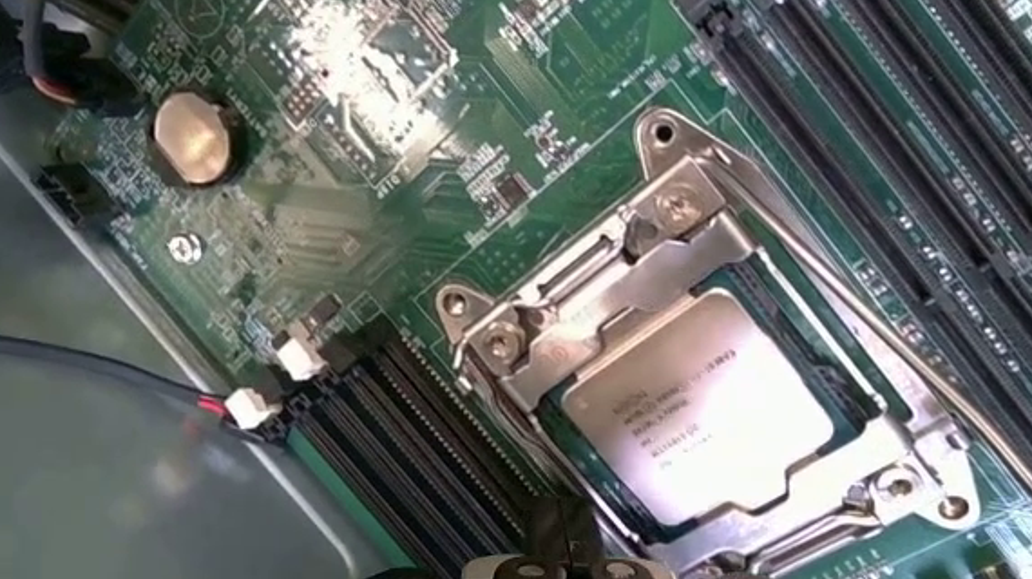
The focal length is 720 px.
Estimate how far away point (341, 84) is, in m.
0.15
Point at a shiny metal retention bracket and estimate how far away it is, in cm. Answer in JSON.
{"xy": [650, 230], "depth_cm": 13.9}
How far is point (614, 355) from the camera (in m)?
0.14
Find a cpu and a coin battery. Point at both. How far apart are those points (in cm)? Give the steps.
Cpu: at (697, 406), depth: about 14.3 cm
Coin battery: at (196, 136), depth: about 15.8 cm
Offset in the image plane: about 12.3 cm
Depth offset = 15.8 - 14.3 = 1.5 cm
Straight-line distance = sqrt(offset in the image plane^2 + depth offset^2) = sqrt(12.3^2 + 1.5^2) = 12.4 cm
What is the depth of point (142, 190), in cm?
17.3
